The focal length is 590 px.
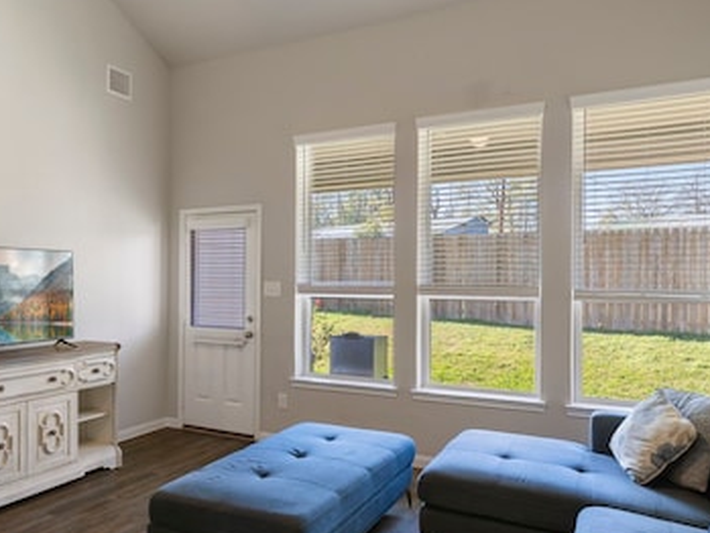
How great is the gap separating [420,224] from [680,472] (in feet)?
7.64

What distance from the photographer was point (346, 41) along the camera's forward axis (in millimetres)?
4766

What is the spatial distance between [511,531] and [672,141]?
8.59ft

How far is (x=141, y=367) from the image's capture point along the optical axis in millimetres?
5071

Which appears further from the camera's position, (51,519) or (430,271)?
(430,271)

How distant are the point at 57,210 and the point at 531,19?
3.67m

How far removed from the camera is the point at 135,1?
4.83 meters

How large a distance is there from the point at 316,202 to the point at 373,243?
621 mm

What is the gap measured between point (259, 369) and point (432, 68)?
2.76 m

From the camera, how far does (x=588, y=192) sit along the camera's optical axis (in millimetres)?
4118

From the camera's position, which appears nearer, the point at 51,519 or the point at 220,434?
the point at 51,519

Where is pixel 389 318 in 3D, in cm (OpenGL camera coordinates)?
(24, -41, -466)

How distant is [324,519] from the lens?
96.1 inches

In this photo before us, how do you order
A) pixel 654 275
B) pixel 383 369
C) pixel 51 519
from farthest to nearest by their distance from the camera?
pixel 383 369
pixel 654 275
pixel 51 519

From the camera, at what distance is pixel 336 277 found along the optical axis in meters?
4.85

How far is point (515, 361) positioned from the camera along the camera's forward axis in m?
4.28

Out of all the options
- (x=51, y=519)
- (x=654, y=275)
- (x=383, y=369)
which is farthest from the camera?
(x=383, y=369)

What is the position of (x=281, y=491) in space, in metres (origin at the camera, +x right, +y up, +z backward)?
(-0.33, -0.98, -2.53)

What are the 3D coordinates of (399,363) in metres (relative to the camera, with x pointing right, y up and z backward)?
(0.31, -0.73, -4.52)

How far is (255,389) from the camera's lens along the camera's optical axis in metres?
5.02

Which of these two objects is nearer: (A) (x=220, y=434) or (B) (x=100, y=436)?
(B) (x=100, y=436)

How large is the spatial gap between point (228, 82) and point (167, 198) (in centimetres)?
120

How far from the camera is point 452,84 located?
4.43m
